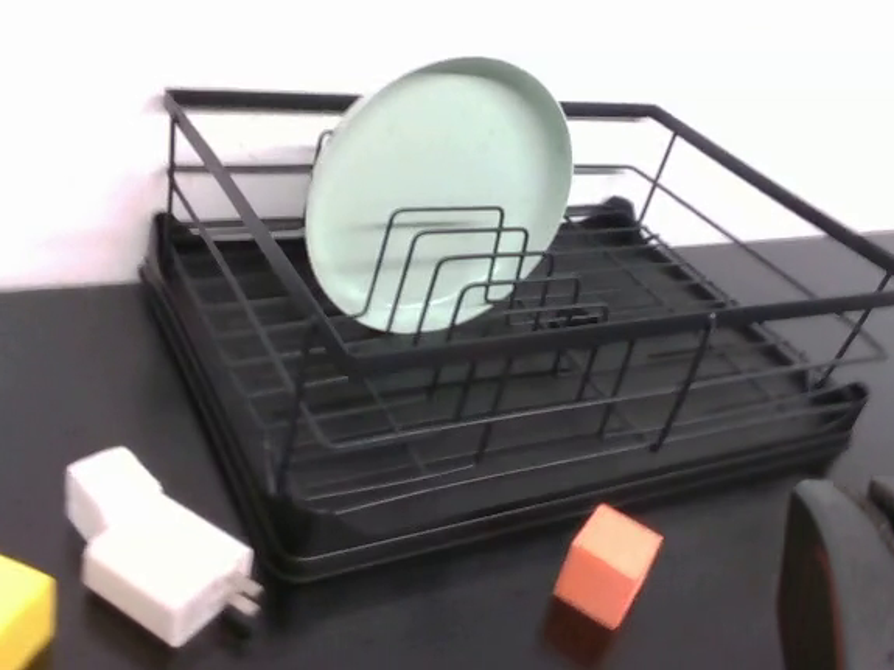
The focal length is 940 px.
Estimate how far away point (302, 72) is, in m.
0.650
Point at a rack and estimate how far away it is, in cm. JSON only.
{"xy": [551, 386], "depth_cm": 66.1}
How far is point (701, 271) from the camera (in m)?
0.904
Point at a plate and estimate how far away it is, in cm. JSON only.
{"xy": [440, 190], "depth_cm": 63.6}
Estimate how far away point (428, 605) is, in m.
0.472
